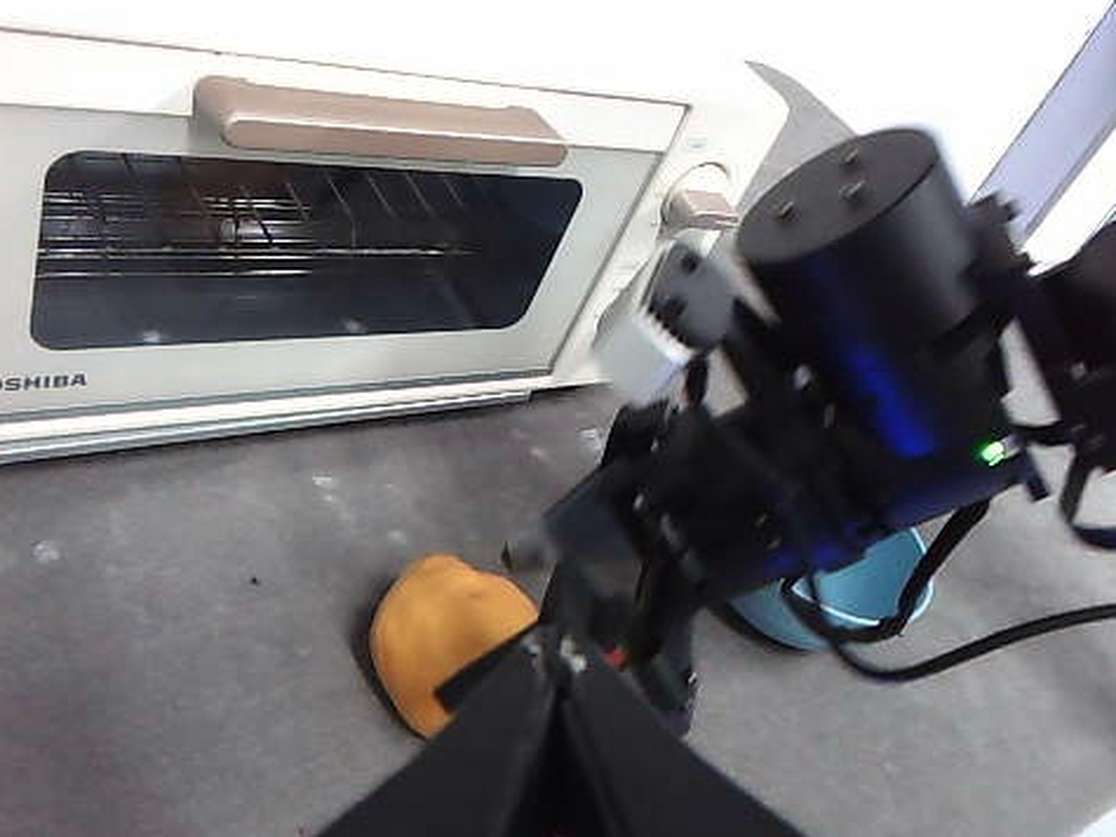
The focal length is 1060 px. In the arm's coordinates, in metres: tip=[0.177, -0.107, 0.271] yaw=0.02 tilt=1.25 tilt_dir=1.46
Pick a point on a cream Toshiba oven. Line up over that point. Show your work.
Cream Toshiba oven: at (179, 182)
Spot straight below the gripper: below the image
Offset right in the image ≈ -0.099 m
Offset up in the image ≈ 0.270 m
Image right, in the arm's axes = (cos(yaw), sin(yaw)) = (cos(0.02), sin(0.02)) = (1.000, 0.020)
Image up, in the arm's axes = (-sin(yaw), cos(yaw)) = (-0.020, 1.000)
Move = offset right * image right + offset up * image up = -0.099 * (1.000, 0.020) + 0.270 * (-0.020, 1.000) = (-0.104, 0.268) m
New position = tip + move = (0.177, -0.107) + (-0.104, 0.268) = (0.073, 0.161) m
Length of the move = sqrt((-0.104)^2 + 0.268^2) = 0.287 m
Lined up already (within 0.02 m)? 0.287 >= 0.02, so no
